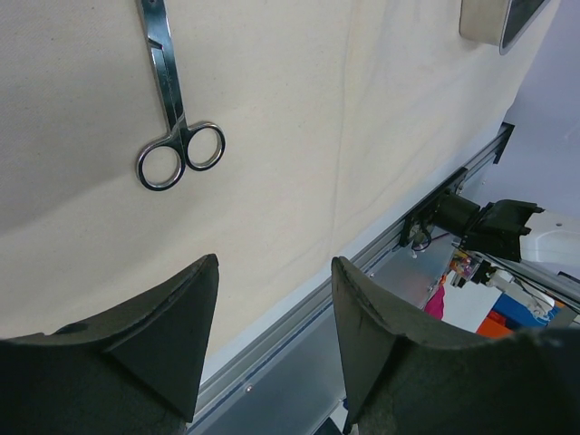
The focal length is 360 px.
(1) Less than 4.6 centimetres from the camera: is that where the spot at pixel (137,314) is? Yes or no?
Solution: no
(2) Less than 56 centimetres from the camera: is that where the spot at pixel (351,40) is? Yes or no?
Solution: yes
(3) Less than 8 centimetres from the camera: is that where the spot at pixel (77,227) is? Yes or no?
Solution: no
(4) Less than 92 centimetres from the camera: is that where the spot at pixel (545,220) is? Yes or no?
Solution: yes
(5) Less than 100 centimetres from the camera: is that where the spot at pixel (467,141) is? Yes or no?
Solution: yes
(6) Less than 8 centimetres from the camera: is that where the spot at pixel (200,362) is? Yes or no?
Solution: no
